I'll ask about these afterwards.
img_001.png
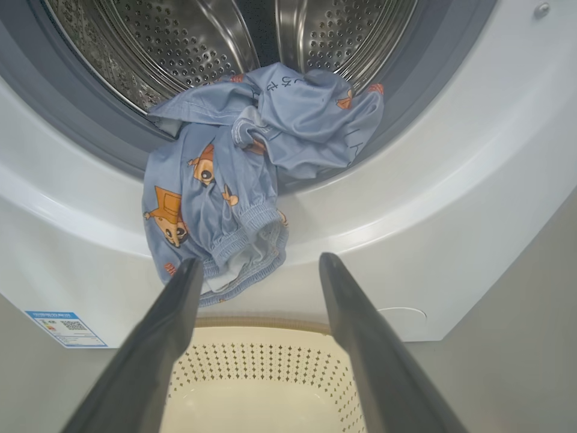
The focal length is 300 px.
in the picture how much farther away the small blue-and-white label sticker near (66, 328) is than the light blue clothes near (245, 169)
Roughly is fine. 156 mm
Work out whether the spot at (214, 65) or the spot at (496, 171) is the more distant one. the spot at (214, 65)
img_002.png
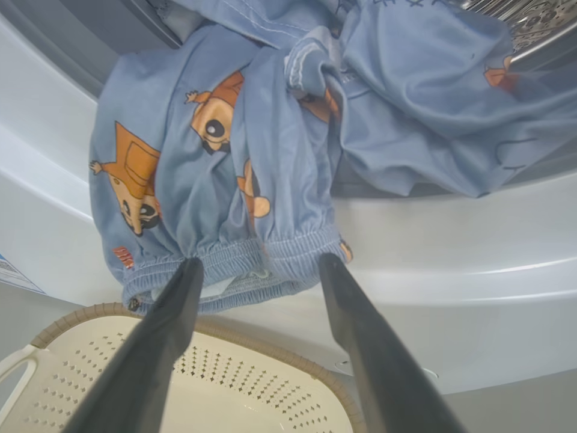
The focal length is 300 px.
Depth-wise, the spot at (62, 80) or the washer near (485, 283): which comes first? the spot at (62, 80)
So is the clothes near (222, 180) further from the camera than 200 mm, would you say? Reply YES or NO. NO
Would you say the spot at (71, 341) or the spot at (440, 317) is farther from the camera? the spot at (71, 341)
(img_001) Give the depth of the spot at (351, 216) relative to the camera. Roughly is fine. 262 mm
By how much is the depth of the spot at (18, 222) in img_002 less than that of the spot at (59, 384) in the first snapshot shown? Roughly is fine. 198 mm
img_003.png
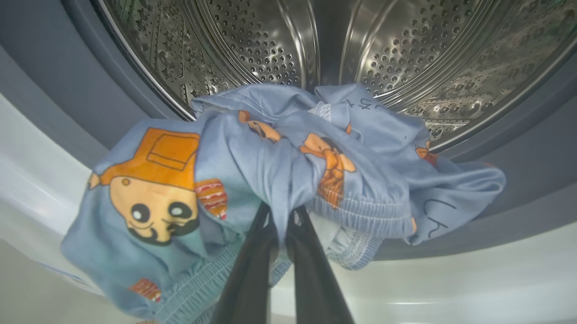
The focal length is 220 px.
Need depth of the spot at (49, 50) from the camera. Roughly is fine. 116 mm
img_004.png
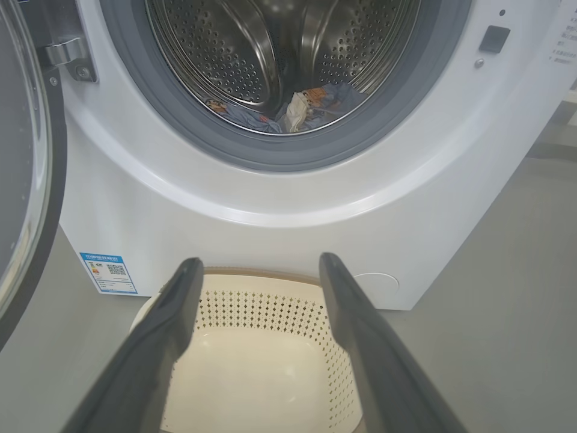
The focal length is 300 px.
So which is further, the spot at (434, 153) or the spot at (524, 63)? the spot at (434, 153)
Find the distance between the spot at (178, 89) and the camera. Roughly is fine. 297 mm
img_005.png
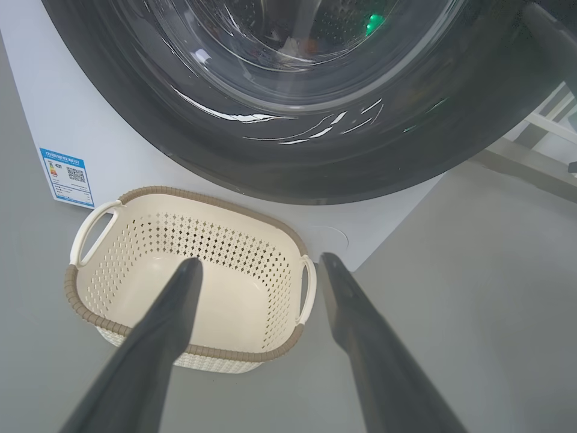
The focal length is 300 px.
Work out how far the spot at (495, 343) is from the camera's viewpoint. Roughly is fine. 607 mm
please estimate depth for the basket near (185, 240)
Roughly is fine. 471 mm
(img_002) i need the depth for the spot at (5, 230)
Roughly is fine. 197 mm
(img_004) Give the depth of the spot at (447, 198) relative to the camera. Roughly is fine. 361 mm
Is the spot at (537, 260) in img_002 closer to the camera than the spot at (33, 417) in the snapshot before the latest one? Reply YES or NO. YES
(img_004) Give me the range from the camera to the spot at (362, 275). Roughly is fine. 454 mm
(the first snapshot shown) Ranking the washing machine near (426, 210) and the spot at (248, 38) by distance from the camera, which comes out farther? the spot at (248, 38)
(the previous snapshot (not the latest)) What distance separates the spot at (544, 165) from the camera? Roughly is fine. 1082 mm
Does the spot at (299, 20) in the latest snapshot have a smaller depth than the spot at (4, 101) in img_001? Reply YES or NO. NO
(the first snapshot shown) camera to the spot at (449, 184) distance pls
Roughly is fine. 235 mm
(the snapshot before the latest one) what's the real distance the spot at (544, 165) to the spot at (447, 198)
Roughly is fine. 1038 mm
